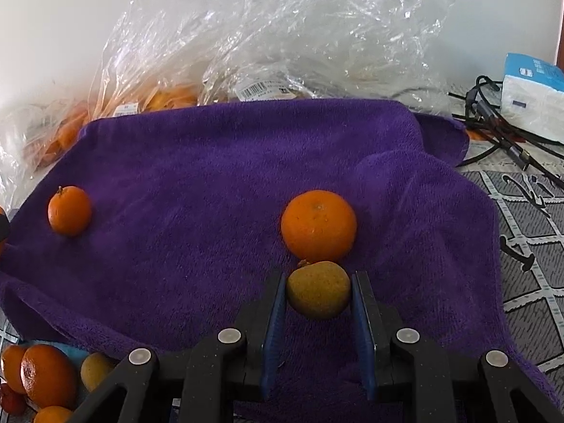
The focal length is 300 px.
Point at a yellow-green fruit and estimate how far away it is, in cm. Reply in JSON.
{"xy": [318, 289], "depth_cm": 10.7}
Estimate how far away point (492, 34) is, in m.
0.318
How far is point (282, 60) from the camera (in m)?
0.270
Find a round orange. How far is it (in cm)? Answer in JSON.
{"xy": [318, 224], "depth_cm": 14.3}
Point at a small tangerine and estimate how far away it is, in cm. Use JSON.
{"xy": [68, 209], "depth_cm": 16.6}
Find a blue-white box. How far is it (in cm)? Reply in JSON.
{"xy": [538, 102], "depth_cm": 22.5}
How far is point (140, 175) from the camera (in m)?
0.230
